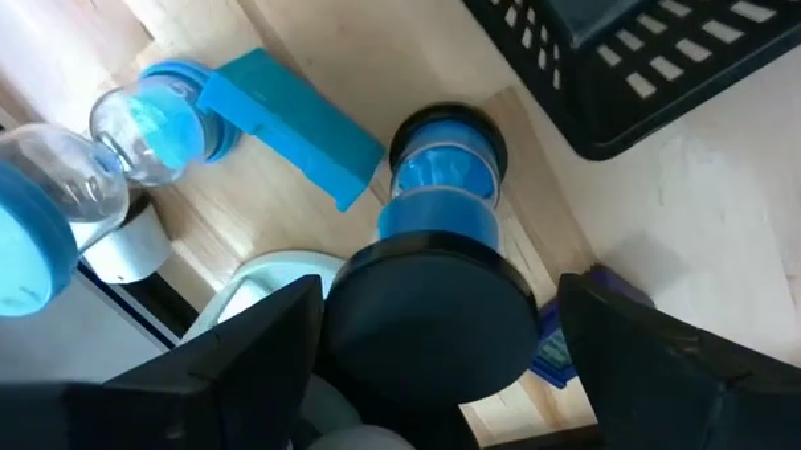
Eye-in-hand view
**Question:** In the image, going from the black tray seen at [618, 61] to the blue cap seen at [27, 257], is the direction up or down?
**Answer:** Down.

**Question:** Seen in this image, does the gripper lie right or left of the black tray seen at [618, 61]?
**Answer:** Left.

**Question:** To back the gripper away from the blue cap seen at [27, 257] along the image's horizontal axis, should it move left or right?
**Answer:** Right.

